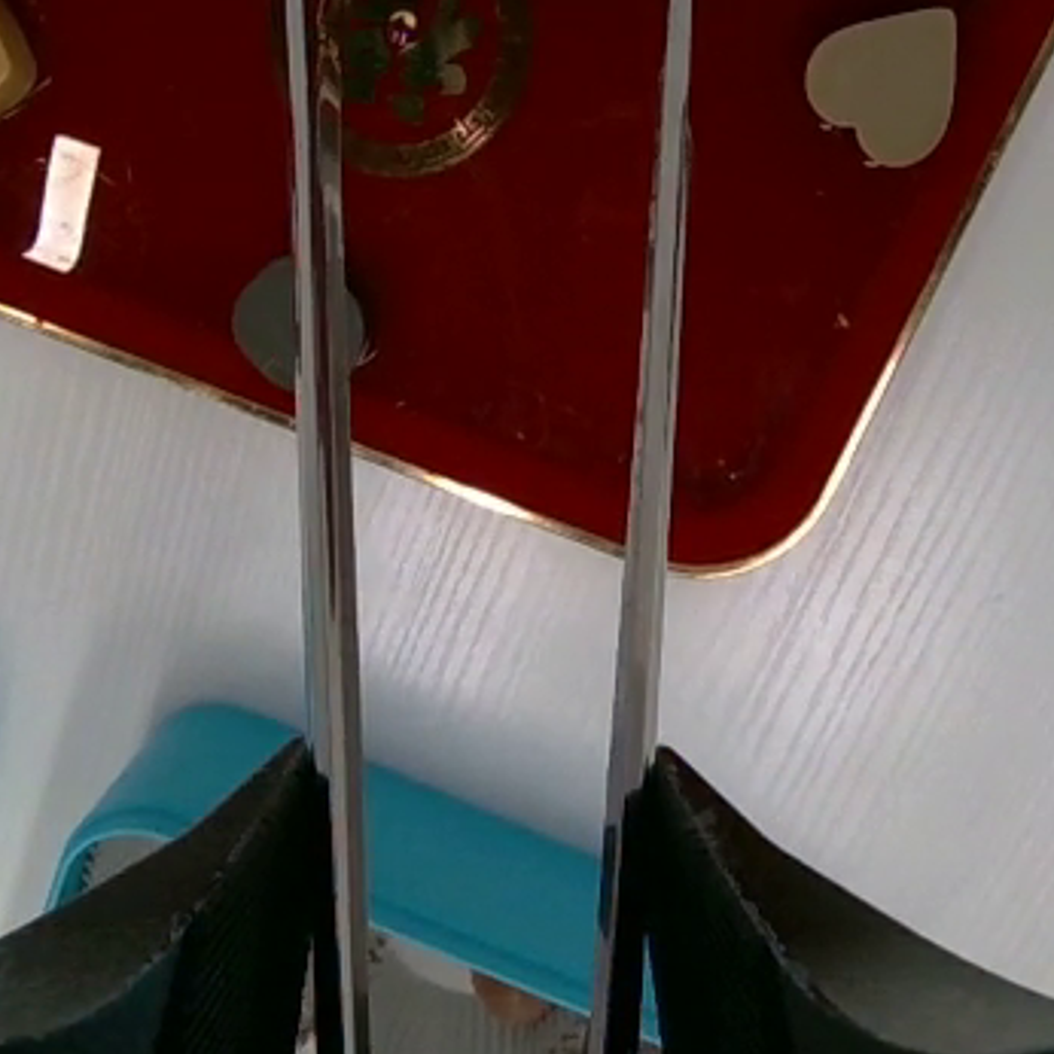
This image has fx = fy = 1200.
- How much jaw opening does the pale heart require?
- To grasp the pale heart, the gripper must open about 29 mm.
- From the camera, how far is the red tray?
- Looking through the camera, the red tray is about 256 mm away.
